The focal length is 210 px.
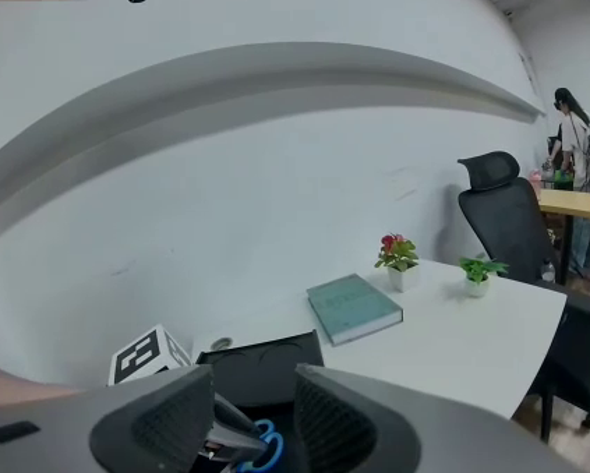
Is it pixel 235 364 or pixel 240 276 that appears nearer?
pixel 235 364

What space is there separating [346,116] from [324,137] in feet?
0.442

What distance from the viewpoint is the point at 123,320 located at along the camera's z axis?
469mm

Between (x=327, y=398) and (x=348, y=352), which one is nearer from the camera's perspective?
(x=327, y=398)

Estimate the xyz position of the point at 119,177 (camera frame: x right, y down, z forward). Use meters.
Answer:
(-0.466, -0.178, 0.449)

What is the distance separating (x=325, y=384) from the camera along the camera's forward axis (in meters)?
0.072

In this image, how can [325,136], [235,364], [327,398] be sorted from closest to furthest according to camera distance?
[327,398]
[235,364]
[325,136]

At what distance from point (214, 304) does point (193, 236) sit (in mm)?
218

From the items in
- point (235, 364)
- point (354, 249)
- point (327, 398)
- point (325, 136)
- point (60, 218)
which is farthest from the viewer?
point (354, 249)

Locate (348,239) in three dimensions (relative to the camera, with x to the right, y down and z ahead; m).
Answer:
(0.186, 0.008, 0.749)

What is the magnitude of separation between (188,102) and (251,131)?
7.91 inches

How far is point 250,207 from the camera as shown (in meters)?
0.605

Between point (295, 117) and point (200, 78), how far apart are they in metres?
0.302

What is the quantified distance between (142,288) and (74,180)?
14.83 inches

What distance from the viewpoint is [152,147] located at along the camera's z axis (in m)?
0.482

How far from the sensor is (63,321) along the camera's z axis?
380 millimetres

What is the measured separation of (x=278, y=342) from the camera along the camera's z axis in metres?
0.363

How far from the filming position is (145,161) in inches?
18.76

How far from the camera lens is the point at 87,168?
1.329 ft

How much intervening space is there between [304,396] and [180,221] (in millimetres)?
563

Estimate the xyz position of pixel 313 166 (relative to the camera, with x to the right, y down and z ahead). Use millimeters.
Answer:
(61, -222, 676)

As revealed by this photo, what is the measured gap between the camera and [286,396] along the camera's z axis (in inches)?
9.46

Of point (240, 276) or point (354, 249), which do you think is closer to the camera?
point (240, 276)
